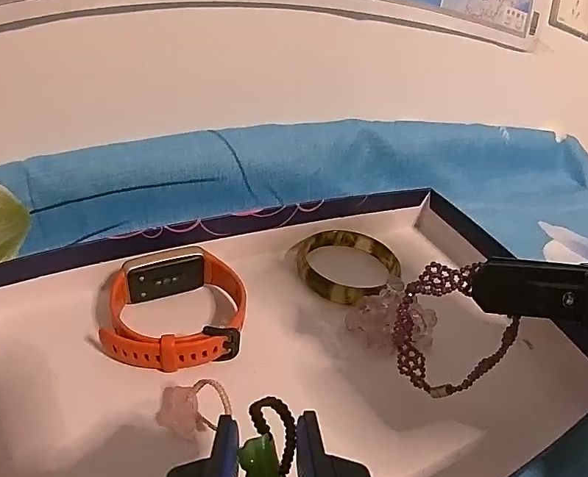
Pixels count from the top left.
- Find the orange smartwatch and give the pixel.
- (x=171, y=315)
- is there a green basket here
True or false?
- false
